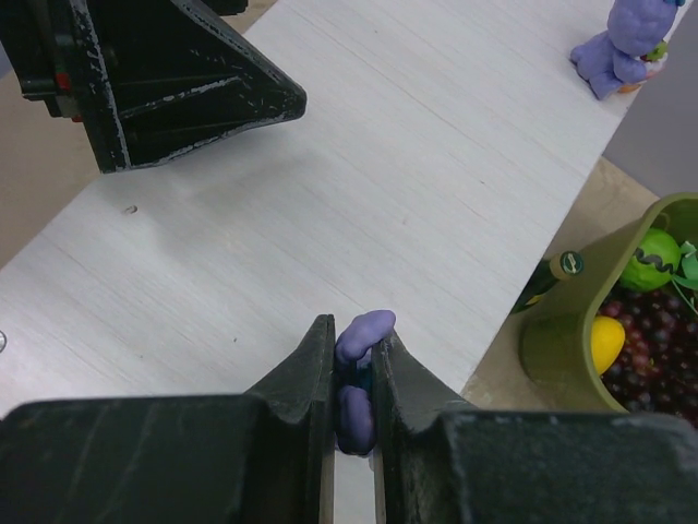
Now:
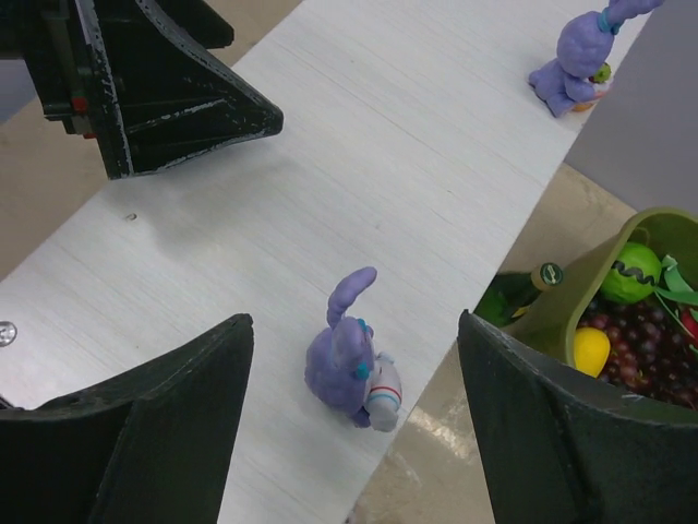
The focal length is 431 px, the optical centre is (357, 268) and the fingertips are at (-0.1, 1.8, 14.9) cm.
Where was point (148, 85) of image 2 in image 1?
[147, 61]
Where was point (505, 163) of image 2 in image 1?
[543, 151]
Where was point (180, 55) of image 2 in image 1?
[186, 21]
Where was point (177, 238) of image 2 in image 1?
[183, 234]
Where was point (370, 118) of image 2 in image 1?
[396, 98]
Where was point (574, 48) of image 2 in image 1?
[630, 21]
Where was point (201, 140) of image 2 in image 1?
[211, 125]
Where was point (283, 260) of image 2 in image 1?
[301, 259]
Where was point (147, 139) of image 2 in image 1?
[147, 124]
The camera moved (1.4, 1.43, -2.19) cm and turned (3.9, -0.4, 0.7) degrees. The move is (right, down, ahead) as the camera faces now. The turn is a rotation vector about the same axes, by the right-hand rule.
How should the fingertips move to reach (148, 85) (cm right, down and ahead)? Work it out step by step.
Match in image 1: (147, 61)
Lens distortion: small
Without the rotation = (147, 61) rotated by (-3.9, 0.4, -0.7) degrees = (155, 99)
Parallax in y = 99 - 85 = 14 px
Pixels from centre = 99 - 268 = -169 px
Depth = (focal length · move down - pixels from centre · move ahead) / parallax = (431 · 1.43 - (-169) · (-2.19)) / 14 = (616.33 - 370.11) / 14 = 246.22 / 14 = 17.6 cm
Right of the camera ≈ -8.7 cm
Down from the camera ≈ -7.6 cm
Offset = (right, down, depth) - fingertips = (-8.7, -7.6, 17.6) - (-0.1, 1.8, 14.9) = (-8.6, -9.4, 2.7) cm
Would the fingertips close on that exact spot? no
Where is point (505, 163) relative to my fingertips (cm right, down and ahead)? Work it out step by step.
Match in image 1: (543, 151)
Lens distortion: small
Without the rotation = (543, 151) rotated by (-3.9, 0.4, -0.7) degrees = (542, 179)
Parallax in x = 542 - 505 = 37 px
Pixels from centre = 542 - 357 = 185 px
Depth = (focal length · move right - pixels from centre · move ahead) / parallax = (431 · 1.4 - 185 · (-2.19)) / 37 = (603.4 - (-405.15)) / 37 = 1008.55 / 37 = 27.3 cm
Right of the camera = (x - centre x) · depth / focal length = (505 - 357) · 27.3 / 431 = 9.4 cm
Down from the camera = (y - centre y) · depth / focal length = (163 - 268) · 27.3 / 431 = -6.7 cm
Offset = (right, down, depth) - fingertips = (9.4, -6.7, 27.3) - (-0.1, 1.8, 14.9) = (9.5, -8.5, 12.4) cm
Would the fingertips close on that exact spot? no
